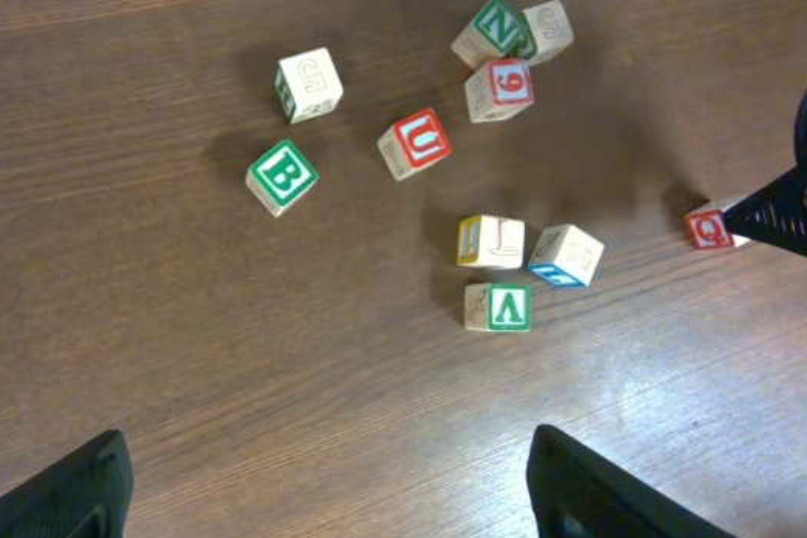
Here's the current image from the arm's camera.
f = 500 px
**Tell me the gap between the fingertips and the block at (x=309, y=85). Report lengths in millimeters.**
Right now, the block at (x=309, y=85) is 246 millimeters from the gripper tips.

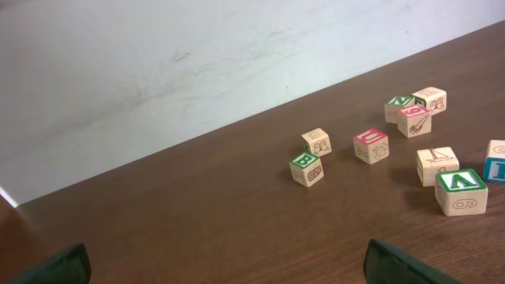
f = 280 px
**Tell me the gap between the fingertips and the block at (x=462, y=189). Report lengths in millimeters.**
Right now, the block at (x=462, y=189) is 261 millimeters from the gripper tips.

